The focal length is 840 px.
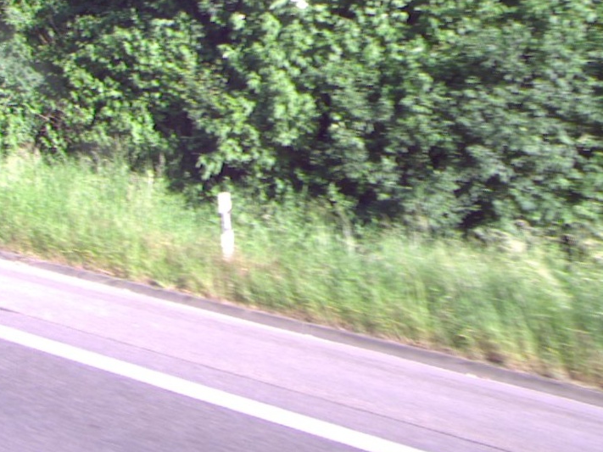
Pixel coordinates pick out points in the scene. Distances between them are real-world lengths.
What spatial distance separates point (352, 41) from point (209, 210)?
3.31 meters

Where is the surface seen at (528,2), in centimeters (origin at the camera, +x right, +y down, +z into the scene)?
(299, -287, 1140)

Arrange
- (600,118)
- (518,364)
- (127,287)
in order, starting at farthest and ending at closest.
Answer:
(600,118) > (127,287) > (518,364)

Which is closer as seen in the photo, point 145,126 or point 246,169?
point 246,169

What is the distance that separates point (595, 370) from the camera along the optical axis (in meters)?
7.81

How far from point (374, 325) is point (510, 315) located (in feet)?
4.18

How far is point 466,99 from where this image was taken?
36.8ft

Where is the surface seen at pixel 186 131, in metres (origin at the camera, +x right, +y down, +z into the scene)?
(-1.96, -1.53, 14.02)

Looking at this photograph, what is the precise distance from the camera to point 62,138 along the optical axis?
1490 cm

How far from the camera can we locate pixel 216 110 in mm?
13050

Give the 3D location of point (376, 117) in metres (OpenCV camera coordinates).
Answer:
(0.99, -1.43, 11.56)

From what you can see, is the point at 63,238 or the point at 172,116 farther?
the point at 172,116

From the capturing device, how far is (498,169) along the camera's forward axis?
11.0m

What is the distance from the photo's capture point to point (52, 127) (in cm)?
1649

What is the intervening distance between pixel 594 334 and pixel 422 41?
16.3 feet

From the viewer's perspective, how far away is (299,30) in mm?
12491

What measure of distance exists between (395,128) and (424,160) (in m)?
0.70

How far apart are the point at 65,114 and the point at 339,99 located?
572 cm

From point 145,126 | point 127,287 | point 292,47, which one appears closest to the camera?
point 127,287

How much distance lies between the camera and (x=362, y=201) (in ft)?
43.2

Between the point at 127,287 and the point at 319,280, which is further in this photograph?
the point at 127,287

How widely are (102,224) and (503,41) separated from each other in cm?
547

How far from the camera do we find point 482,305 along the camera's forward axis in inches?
329
